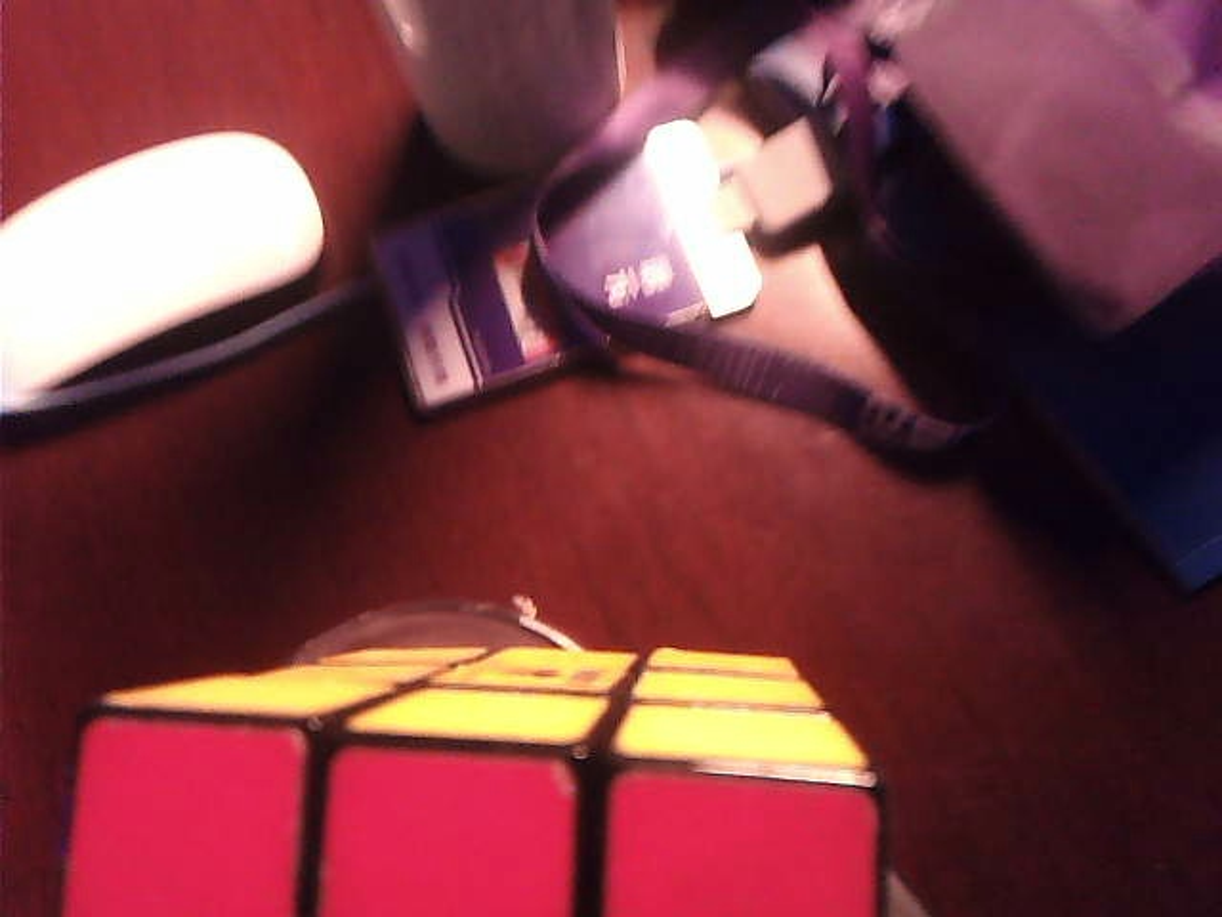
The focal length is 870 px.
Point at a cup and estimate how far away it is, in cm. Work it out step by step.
Pixel: (516, 77)
Opposite edges: (413, 87), (619, 87)
Apparent span = 619 - 413 = 206 px
True span ~ 6.0 cm
Depth = focal length * true span / apparent span = 870 * 6.0 / 206 = 25.3 cm
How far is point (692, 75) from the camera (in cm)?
27.3
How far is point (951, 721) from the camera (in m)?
0.216
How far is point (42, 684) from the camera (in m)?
0.238
